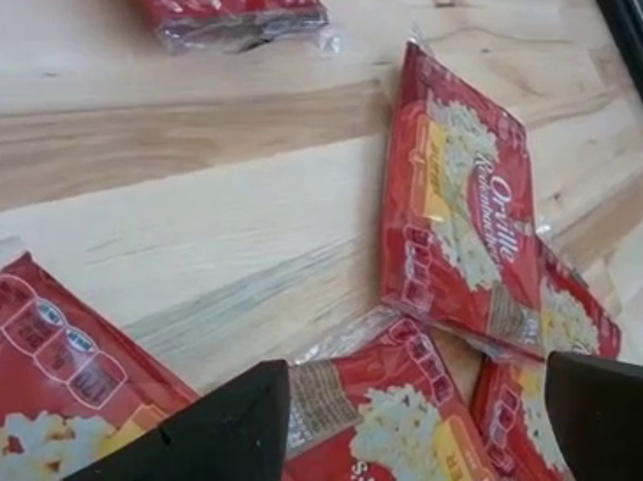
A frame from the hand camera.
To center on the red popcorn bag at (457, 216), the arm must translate right.
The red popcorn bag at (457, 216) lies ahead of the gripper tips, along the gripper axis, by 7.2 inches.
